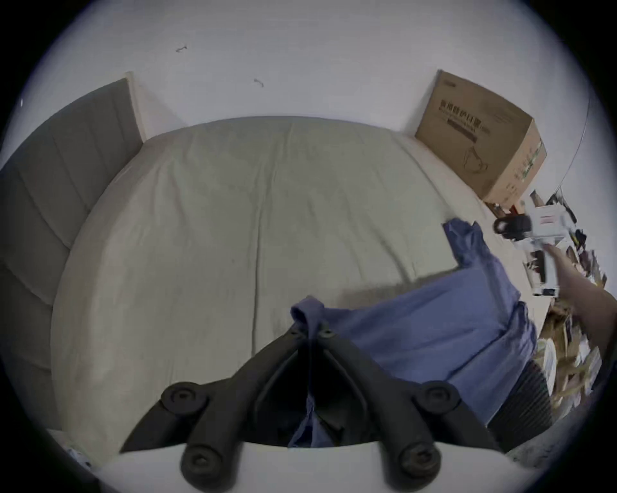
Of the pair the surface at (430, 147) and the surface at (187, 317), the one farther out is the surface at (430, 147).
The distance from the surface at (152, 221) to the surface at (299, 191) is 31.2 centimetres.
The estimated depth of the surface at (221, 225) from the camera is 28.7 centimetres.
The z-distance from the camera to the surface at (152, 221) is 27.4 centimetres.
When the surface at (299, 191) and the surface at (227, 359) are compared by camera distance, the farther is the surface at (299, 191).
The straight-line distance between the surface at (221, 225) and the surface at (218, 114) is 71.6 centimetres.
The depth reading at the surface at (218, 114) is 62.3 centimetres.
